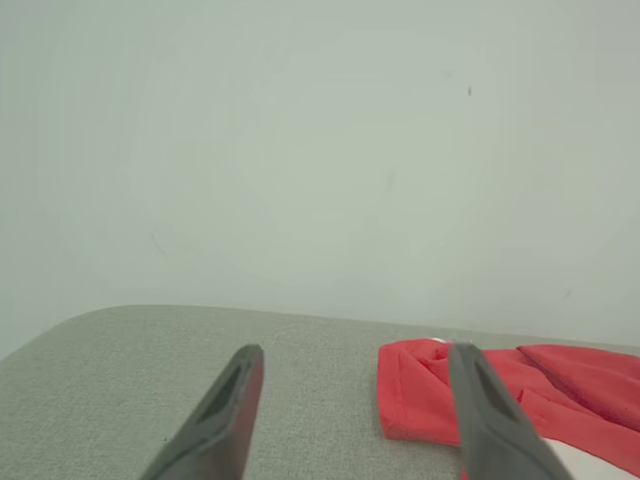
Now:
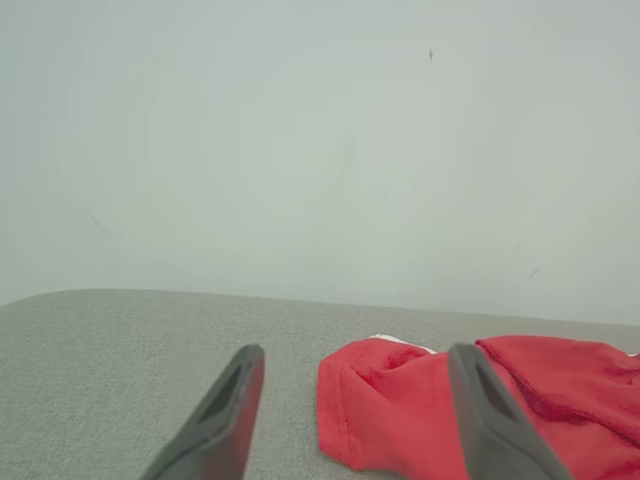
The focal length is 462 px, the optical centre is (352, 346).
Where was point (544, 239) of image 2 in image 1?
[577, 262]
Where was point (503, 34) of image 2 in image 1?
[538, 70]
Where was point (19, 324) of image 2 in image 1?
[89, 335]
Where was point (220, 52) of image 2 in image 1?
[273, 89]
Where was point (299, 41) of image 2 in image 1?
[345, 79]
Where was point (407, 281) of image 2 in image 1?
[443, 302]
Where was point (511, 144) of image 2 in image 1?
[546, 172]
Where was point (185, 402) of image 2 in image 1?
hidden
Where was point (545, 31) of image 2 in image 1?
[578, 65]
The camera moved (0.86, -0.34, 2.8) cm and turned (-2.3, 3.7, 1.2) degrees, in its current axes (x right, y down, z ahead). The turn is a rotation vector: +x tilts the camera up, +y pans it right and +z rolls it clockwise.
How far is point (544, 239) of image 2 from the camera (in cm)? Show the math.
Same point in image 1: (577, 262)
Lens distortion: small
Without the rotation = (577, 262) rotated by (2.3, -3.7, -1.2) degrees = (541, 241)
Disparity in x = 541 - 544 = -3 px, too small to triangulate
Depth: about 61.2 cm
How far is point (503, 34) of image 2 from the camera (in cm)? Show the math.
Same point in image 1: (538, 70)
Lens distortion: too large to triangulate
Depth: about 50.6 cm
